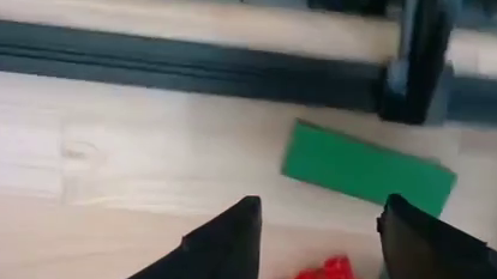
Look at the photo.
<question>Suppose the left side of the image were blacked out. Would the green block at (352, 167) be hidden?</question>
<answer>no</answer>
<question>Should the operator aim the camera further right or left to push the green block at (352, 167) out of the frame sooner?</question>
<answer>left</answer>
